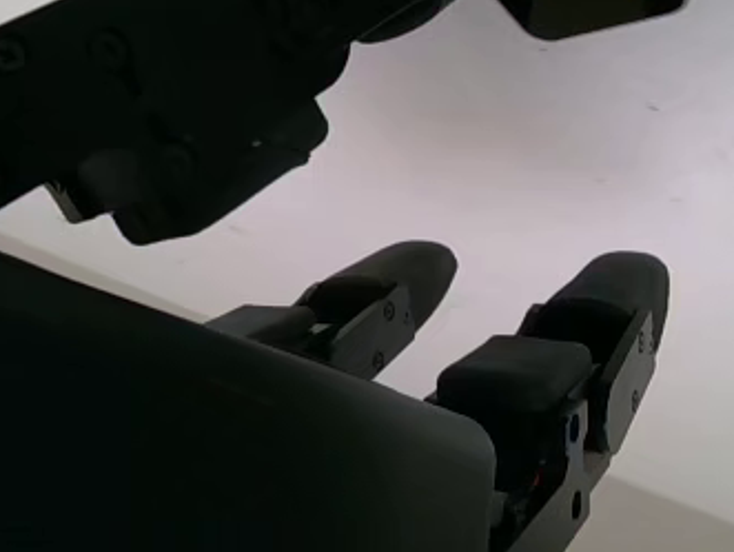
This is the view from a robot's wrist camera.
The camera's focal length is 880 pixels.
Input: Taking point 573,242 as the reference, how far behind it is point 673,442 in depth?
A) 34cm
B) 23cm
Output: B
Input: distance from camera to point 588,14?
A) 72cm
B) 38cm
C) 137cm
D) 20cm
Output: D
Input: Guess how far point 559,269 is from the lens.
A) 23cm
B) 39cm
Output: B
Input: i need the depth for point 493,174
A) 33cm
B) 60cm
C) 195cm
D) 108cm
Output: A
